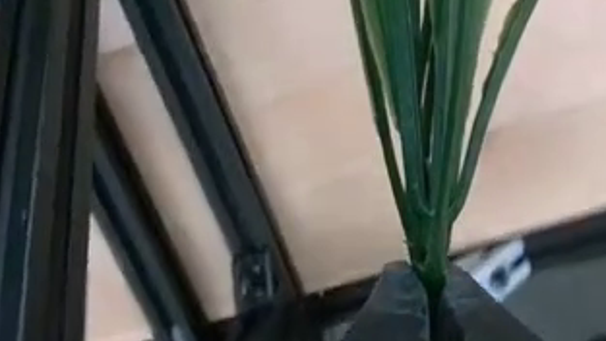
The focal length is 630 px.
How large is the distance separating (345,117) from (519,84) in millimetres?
78

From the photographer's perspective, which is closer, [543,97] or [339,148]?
[543,97]

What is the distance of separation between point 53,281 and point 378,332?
3.76 inches

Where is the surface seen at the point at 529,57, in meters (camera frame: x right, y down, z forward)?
(0.097, -0.048, 0.259)

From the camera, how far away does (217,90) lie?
0.285 metres

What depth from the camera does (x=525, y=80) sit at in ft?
0.860

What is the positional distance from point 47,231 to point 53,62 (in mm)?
51

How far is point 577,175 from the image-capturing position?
0.270 m

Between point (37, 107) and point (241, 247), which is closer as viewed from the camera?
point (37, 107)

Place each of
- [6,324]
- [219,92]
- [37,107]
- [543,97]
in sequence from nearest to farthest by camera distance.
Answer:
[6,324]
[37,107]
[543,97]
[219,92]

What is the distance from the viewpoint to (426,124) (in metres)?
0.100

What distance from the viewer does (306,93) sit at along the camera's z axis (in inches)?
11.11

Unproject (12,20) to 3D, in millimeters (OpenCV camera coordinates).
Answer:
(-81, -42, 188)

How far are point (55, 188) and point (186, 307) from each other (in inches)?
6.15

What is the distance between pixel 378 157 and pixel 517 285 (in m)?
0.093

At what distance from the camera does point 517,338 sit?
0.074 metres

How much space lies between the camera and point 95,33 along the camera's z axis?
0.195m

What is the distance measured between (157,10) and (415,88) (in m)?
0.195

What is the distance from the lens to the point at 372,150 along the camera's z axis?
28.4cm

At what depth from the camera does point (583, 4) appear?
0.818 ft

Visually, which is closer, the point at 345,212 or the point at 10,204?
the point at 10,204

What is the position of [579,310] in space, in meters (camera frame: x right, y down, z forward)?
(0.136, 0.069, 0.291)

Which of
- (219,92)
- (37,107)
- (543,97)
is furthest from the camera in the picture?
(219,92)
